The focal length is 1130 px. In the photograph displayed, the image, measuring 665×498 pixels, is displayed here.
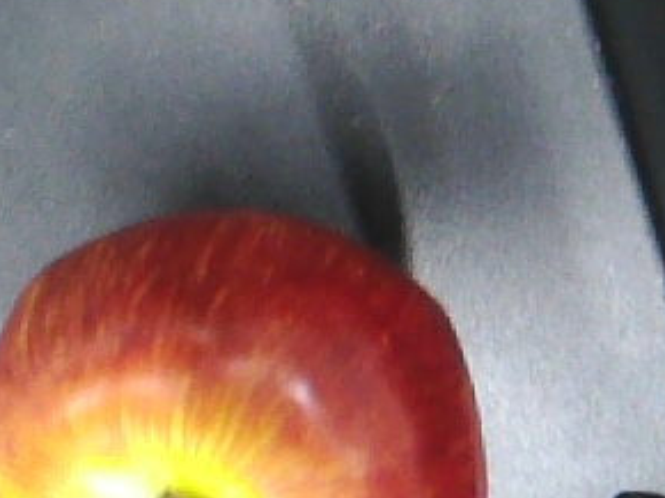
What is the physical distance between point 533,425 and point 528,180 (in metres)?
0.043

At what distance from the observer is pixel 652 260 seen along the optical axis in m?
0.194

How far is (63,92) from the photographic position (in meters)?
0.195

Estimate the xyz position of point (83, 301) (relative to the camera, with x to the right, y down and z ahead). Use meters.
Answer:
(-0.028, 0.006, 0.129)

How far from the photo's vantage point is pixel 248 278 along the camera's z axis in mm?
129

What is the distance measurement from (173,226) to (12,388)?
0.028 metres

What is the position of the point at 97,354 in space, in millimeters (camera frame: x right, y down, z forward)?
(-26, 12, 125)

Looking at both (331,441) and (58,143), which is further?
(58,143)

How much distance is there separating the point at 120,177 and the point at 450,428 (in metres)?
0.088

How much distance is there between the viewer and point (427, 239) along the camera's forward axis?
194 mm

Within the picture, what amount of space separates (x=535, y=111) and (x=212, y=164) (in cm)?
5.5

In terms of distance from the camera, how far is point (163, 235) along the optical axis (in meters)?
0.137

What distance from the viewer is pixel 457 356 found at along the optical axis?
145 mm

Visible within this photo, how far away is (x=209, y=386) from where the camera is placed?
123mm

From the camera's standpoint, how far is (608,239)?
0.638ft

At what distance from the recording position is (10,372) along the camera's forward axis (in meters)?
0.130

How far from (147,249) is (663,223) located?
3.65 inches

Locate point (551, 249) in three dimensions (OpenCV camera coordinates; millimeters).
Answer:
(37, 0, 195)

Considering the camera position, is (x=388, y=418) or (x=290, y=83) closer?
(x=388, y=418)

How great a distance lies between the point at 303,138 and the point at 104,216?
1.47 inches

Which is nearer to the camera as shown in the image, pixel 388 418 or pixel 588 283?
pixel 388 418
